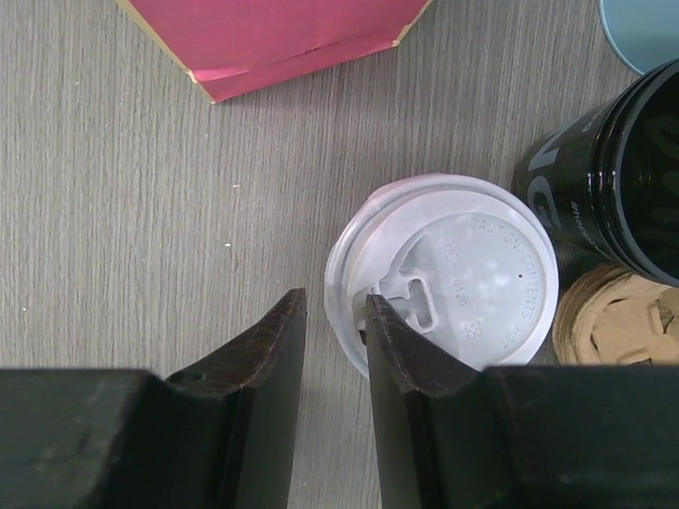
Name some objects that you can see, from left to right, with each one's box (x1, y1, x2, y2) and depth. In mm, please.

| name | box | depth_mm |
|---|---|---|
| white plastic cup lid | [325, 174, 558, 378] | 151 |
| black plastic cup | [512, 60, 679, 286] | 150 |

